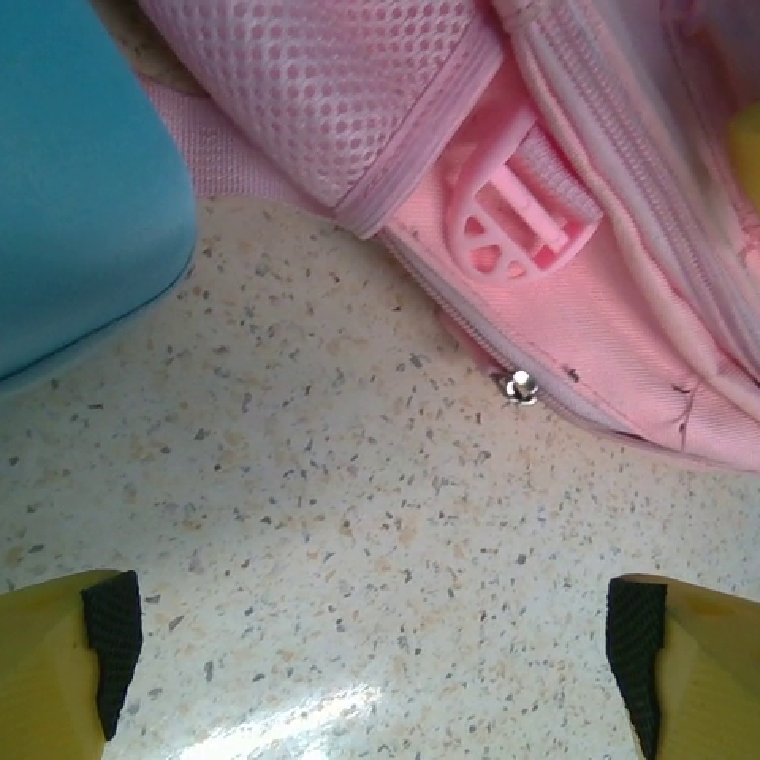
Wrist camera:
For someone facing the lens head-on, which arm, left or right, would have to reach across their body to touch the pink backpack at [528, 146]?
Right
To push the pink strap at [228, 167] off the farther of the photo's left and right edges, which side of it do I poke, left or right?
Left
